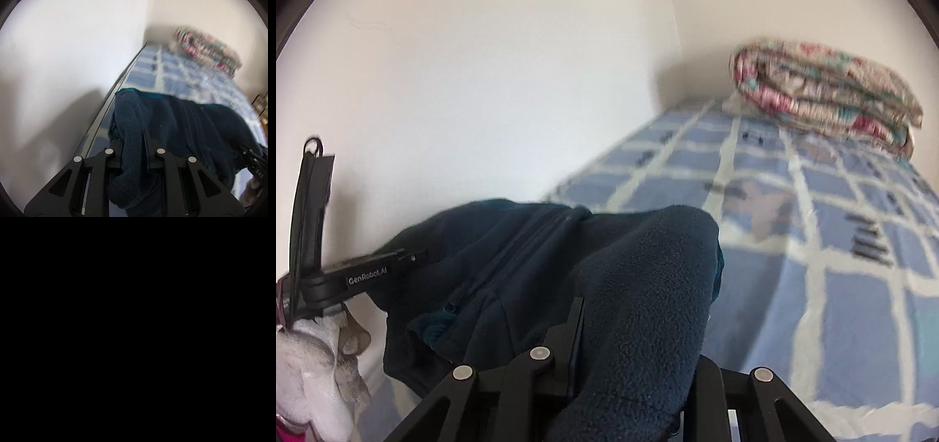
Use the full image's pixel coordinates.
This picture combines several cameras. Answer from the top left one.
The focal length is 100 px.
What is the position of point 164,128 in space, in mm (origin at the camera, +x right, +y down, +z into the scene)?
(41, 31, 134)

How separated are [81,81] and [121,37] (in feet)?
0.687

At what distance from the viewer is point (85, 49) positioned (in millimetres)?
142

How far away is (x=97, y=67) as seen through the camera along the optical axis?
0.207 meters

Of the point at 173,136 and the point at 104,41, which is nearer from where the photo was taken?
the point at 173,136

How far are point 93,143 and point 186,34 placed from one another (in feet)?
2.825

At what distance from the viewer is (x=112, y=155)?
6.6cm

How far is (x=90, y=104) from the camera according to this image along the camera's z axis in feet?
0.722

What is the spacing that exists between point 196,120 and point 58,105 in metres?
0.218

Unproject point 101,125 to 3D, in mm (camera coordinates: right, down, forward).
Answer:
(-75, 45, 222)

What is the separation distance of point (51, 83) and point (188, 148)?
20.5 cm

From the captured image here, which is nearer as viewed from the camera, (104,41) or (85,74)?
(85,74)

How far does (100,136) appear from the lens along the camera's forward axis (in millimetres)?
202

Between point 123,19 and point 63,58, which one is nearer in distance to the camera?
point 63,58

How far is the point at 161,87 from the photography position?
35.0 centimetres

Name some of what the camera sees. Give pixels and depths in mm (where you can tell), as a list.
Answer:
- white wall [58,67]: 101 mm
- dark navy fleece jacket [184,120]: 149 mm
- dark rack [255,99]

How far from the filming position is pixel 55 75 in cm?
10.0

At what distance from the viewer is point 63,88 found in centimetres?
12.4
